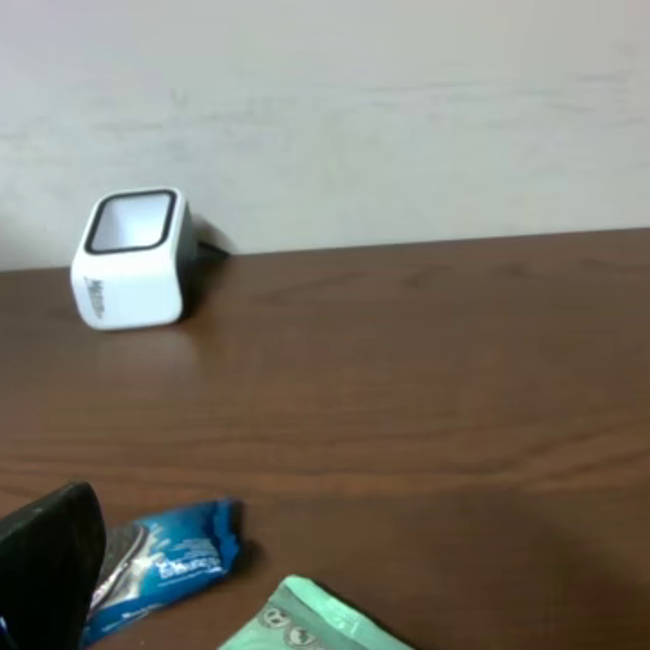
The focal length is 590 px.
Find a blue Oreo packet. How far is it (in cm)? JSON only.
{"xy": [170, 551], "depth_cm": 26.6}
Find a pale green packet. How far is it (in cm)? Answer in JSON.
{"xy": [307, 622], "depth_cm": 24.5}
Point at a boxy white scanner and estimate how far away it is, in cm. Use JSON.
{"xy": [134, 260], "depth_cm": 48.2}
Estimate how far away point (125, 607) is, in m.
0.259
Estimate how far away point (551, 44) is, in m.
0.529
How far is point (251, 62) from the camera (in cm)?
53.7
